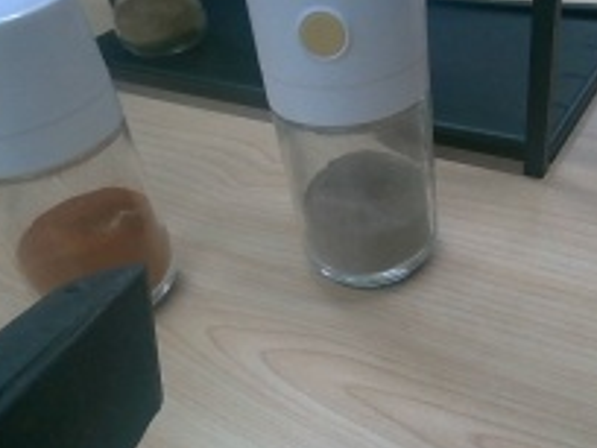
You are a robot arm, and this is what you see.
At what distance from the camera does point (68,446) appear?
about 7.3cm

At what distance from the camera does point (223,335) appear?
about 27.0cm

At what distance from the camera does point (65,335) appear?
about 7.5cm

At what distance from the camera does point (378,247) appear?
about 25.4cm

